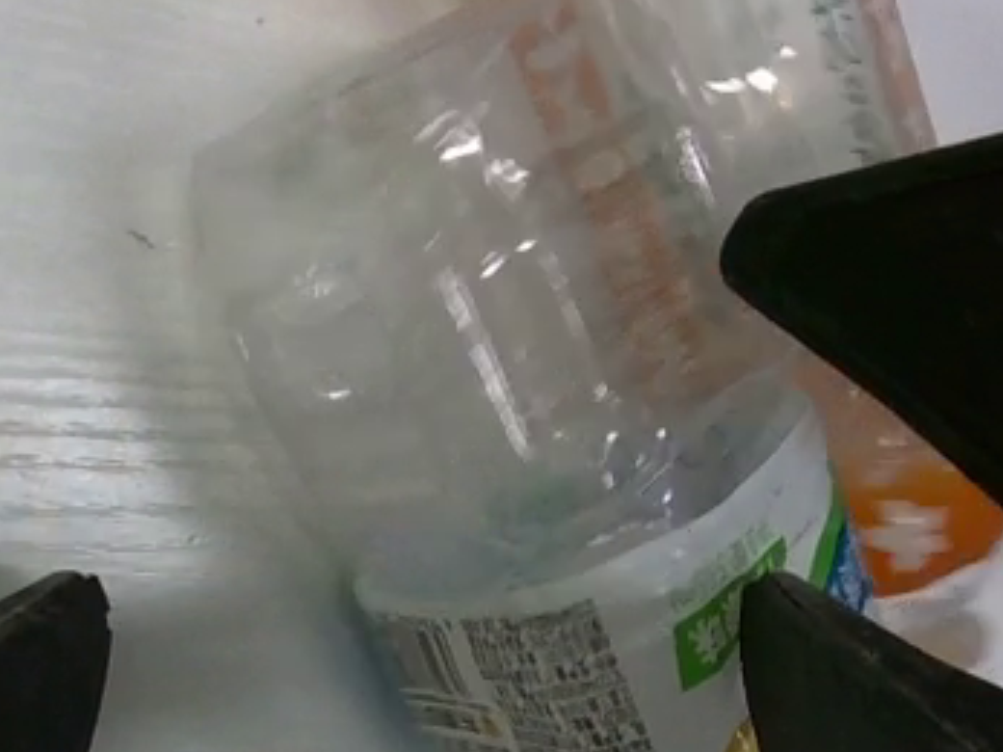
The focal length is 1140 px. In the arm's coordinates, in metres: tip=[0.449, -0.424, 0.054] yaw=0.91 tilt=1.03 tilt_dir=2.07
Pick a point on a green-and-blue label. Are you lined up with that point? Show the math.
Green-and-blue label: at (570, 634)
Going straight down, the gripper lands at: (410, 598)
Offset right in the image: about 0.010 m
Offset up in the image: about -0.003 m
Image right, in the arm's axes = (cos(yaw), sin(yaw)) = (cos(0.91), sin(0.91)) = (0.614, 0.790)
Image up, in the arm's axes = (-sin(yaw), cos(yaw)) = (-0.790, 0.614)
Move = offset right * image right + offset up * image up = 0.010 * (0.614, 0.790) + (-0.003) * (-0.790, 0.614) = (0.009, 0.006) m
New position = tip + move = (0.449, -0.424) + (0.009, 0.006) = (0.458, -0.418) m
Length of the move = sqrt(0.009^2 + 0.006^2) = 0.011 m
Lined up (within 0.02 m)? 0.011 < 0.02, so yes
